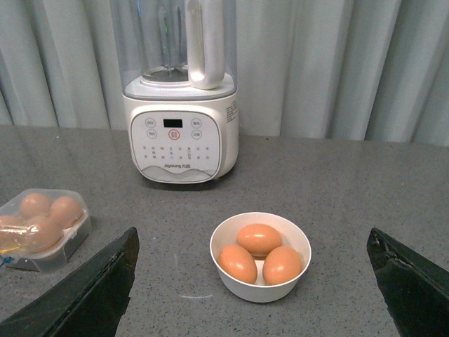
- How far must I push the gripper forward so the fingertips line up with the egg located at (236, 261)? Use cm.
- 14.5 centimeters
- Q: Based on the wrist camera image, which vertical direction must the end effector shift to point directly at the egg located at (236, 261)?
- down
